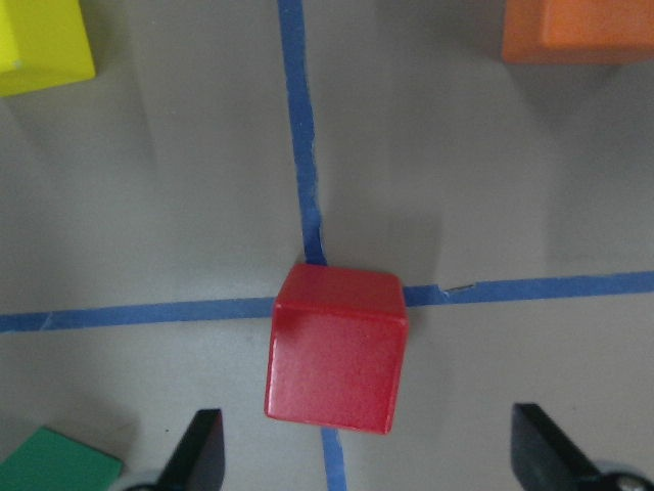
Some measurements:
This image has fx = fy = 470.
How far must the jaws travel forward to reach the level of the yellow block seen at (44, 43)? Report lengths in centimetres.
Around 2.3 cm
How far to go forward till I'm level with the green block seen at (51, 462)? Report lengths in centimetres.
Around 7.1 cm
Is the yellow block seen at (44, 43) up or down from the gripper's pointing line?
Up
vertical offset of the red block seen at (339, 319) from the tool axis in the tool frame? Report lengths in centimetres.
Up by 3.0 cm
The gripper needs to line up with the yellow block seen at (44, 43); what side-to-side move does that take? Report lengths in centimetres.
Left by 11.5 cm
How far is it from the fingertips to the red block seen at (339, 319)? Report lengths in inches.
Around 1.4 in
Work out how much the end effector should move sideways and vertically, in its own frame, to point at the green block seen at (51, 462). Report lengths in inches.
Left by 6.0 in, down by 2.3 in
